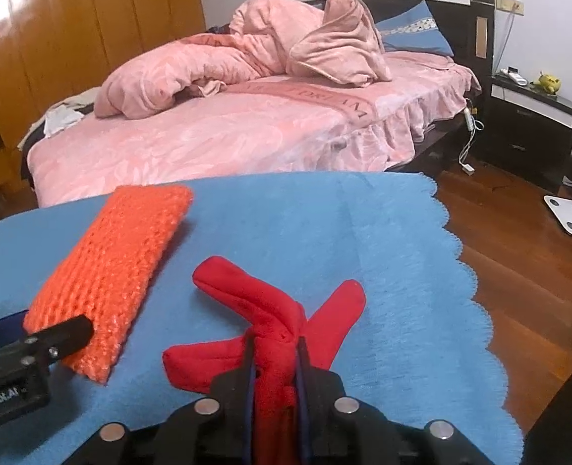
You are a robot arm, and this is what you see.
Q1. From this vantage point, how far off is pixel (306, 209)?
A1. About 23.5 centimeters from the camera.

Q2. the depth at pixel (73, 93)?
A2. It's roughly 214.5 centimeters from the lens.

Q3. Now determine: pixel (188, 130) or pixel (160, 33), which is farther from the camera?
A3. Pixel (160, 33) is the more distant one.

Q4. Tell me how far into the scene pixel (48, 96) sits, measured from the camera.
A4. I'd estimate 196.3 centimeters.

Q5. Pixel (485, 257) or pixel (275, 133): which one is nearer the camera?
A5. Pixel (275, 133).

